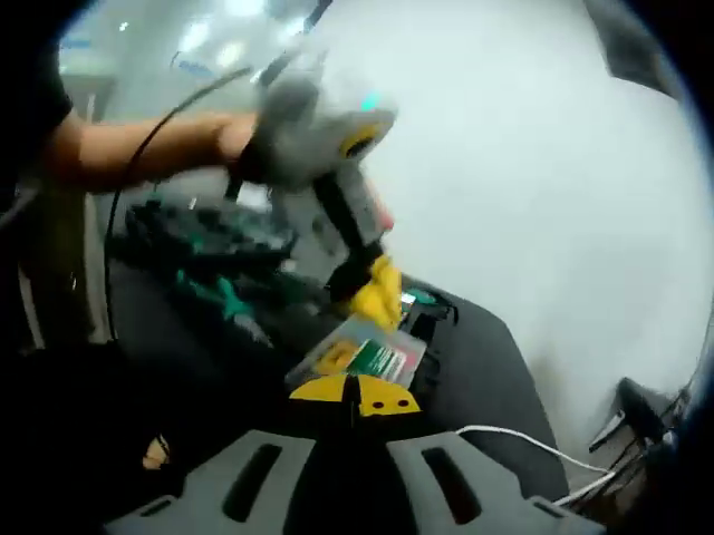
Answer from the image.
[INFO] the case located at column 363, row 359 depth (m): 0.166
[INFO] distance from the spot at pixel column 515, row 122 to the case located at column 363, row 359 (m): 0.785
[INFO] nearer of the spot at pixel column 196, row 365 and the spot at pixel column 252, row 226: spot at pixel column 196, row 365
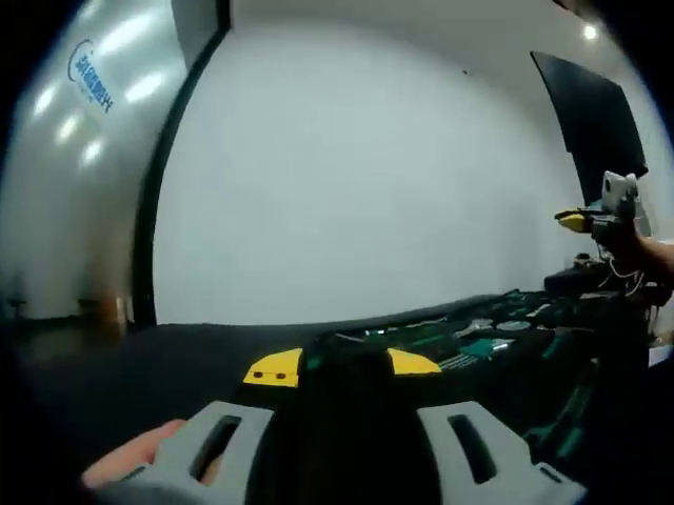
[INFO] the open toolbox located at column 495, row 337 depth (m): 0.215
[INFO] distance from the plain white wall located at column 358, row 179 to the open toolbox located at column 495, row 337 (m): 0.611
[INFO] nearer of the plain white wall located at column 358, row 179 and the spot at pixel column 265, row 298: spot at pixel column 265, row 298
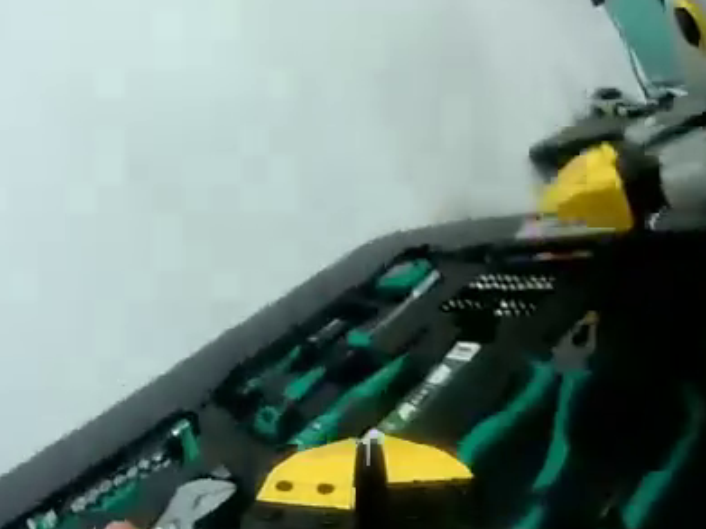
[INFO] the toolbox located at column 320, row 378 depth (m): 0.263
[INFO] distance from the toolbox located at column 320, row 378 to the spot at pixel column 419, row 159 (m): 0.655
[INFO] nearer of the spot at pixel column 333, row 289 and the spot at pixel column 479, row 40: spot at pixel column 333, row 289
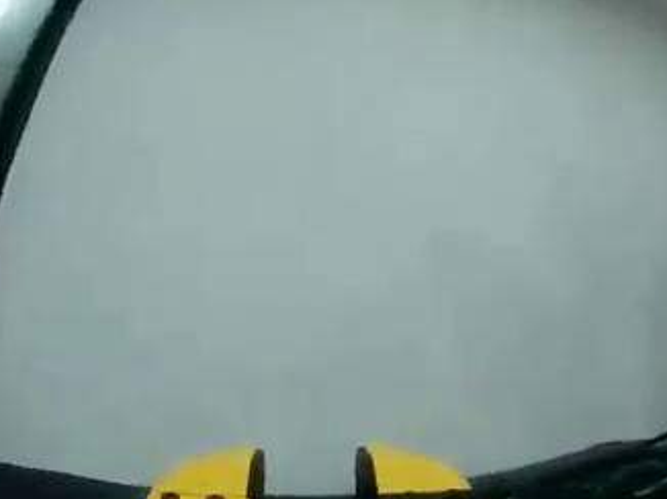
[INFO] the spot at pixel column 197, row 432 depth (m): 0.571
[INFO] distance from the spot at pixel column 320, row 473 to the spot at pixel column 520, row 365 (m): 0.399
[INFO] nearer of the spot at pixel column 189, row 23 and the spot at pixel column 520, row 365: spot at pixel column 520, row 365
